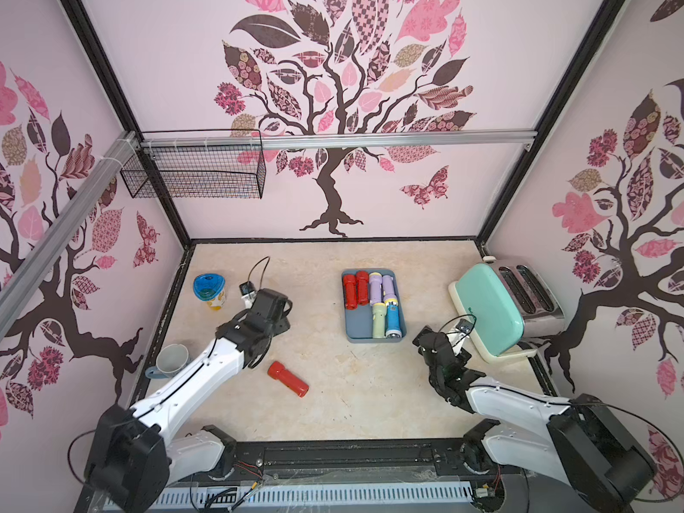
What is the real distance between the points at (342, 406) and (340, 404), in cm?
0.9
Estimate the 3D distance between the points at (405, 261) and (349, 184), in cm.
35.2
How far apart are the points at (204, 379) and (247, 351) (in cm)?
9.4
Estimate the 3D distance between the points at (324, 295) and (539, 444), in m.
0.682
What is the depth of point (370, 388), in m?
0.874
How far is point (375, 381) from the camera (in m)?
0.889
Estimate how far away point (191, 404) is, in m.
0.471
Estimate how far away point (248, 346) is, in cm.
55.8
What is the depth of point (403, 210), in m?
1.194
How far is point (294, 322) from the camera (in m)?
1.005
